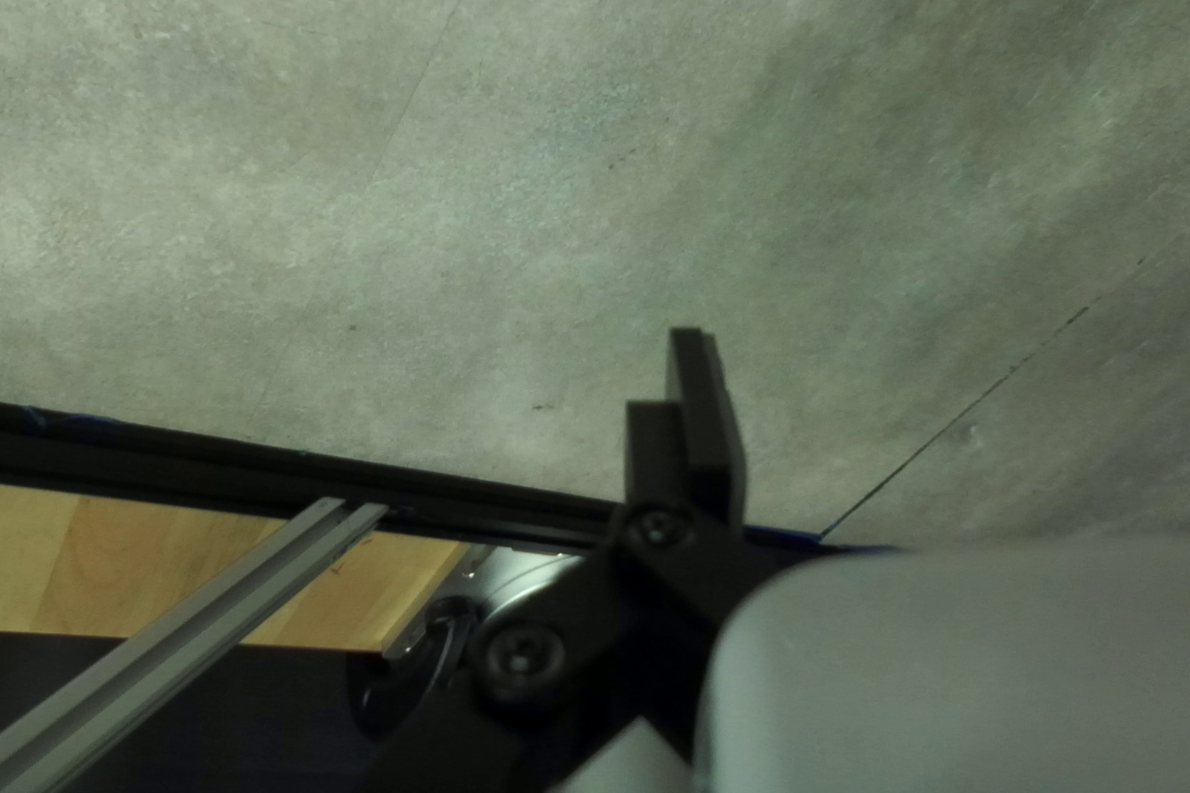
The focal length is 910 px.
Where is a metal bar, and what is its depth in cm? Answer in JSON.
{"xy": [48, 746], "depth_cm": 25.0}
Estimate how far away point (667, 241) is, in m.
0.32
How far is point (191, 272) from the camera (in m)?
0.28
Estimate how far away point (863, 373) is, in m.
0.40
